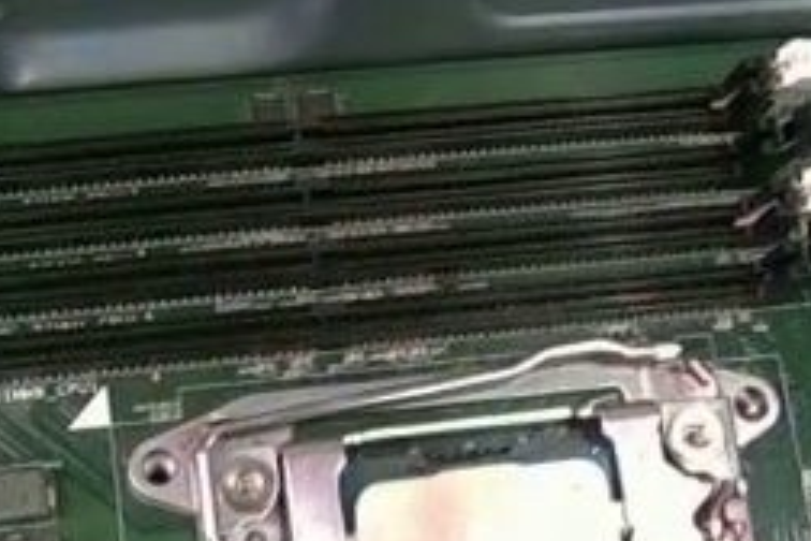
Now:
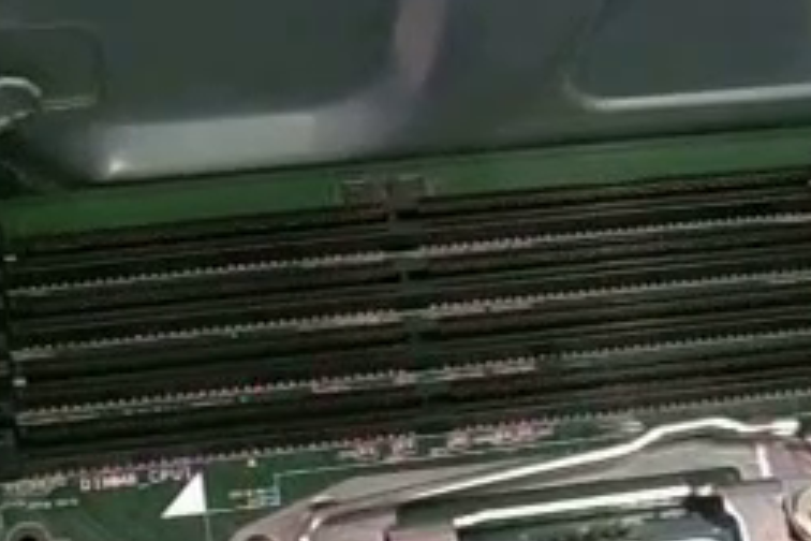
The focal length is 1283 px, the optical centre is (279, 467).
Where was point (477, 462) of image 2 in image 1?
[372, 380]
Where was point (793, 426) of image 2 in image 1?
[676, 350]
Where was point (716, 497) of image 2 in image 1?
[595, 419]
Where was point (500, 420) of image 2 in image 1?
[396, 338]
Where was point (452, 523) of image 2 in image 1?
[342, 440]
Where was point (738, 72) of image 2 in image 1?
out of view
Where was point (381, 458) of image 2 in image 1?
[279, 375]
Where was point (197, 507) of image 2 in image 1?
[102, 419]
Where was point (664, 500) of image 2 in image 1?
[547, 420]
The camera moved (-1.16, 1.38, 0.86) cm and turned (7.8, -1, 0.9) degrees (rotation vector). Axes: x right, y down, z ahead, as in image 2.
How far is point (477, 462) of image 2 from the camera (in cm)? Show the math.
Same point in image 1: (372, 380)
Lens distortion: small
Corrected for the turn = (372, 380) rotated by (-7.8, 1, -0.9) degrees = (395, 553)
Parallax in y = 553 − 462 = 91 px
Pixels from centre = 553 − 467 = 86 px
Depth = (focal length × move down − pixels from centre × move ahead) ÷ parallax = (1283 × 1.38 − 86 × 0.86) ÷ 91 = (1770.54 − 73.96) ÷ 91 = 1696.58 ÷ 91 = 18.6 cm
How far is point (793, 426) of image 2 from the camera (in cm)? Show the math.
Same point in image 1: (676, 350)
Lens distortion: small
Corrected for the turn = (676, 350) rotated by (-7.8, 1, -0.9) degrees = (699, 518)
Parallax in x = 699 − 793 = -94 px
Pixels from centre = 699 − 279 = 420 px
Depth = (focal length × move right − pixels from centre × move ahead) ÷ parallax = (1283 × (-1.16) − 420 × 0.86) ÷ (-94) = (-1488.28 − 361.2) ÷ (-94) = -1849.48 ÷ (-94) = 19.7 cm
